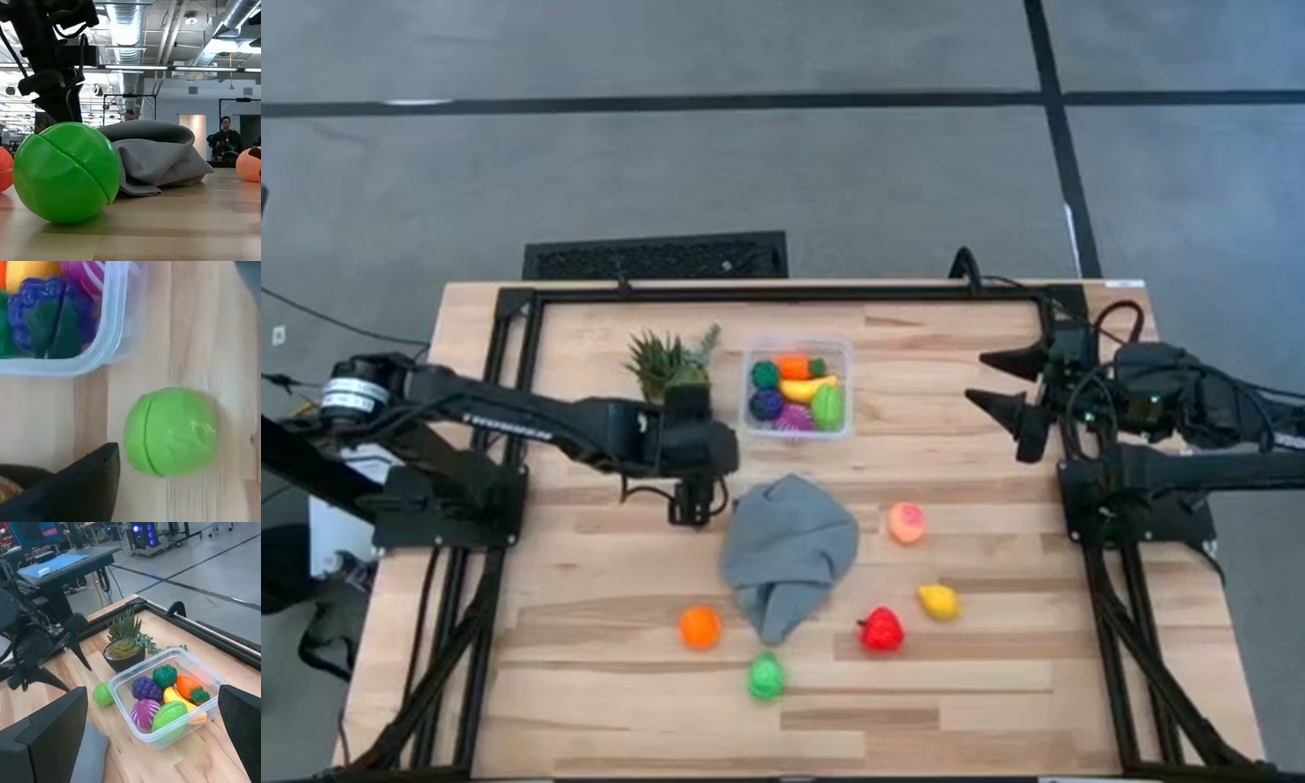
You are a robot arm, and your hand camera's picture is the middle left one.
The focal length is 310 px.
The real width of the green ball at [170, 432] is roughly 2.0 in.
